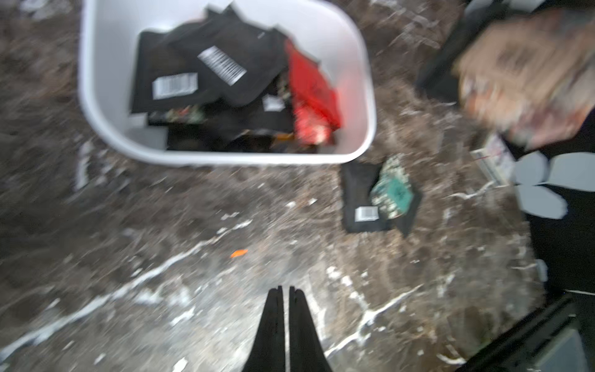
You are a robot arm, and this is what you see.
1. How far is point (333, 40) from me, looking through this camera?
About 244 millimeters.
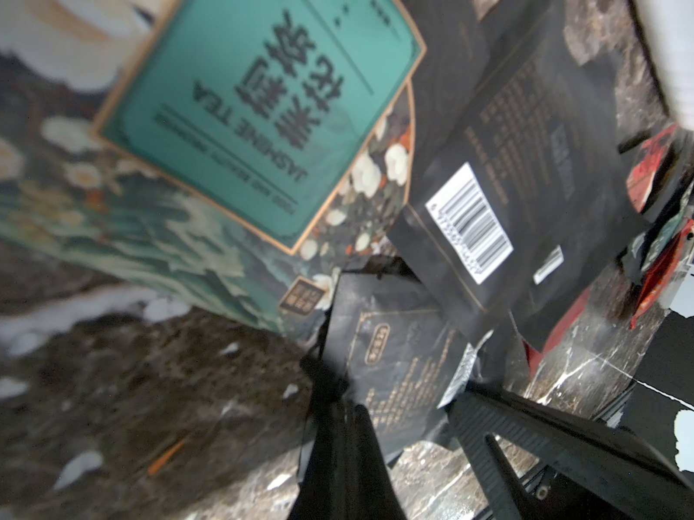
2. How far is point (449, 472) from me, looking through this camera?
About 177 millimeters.
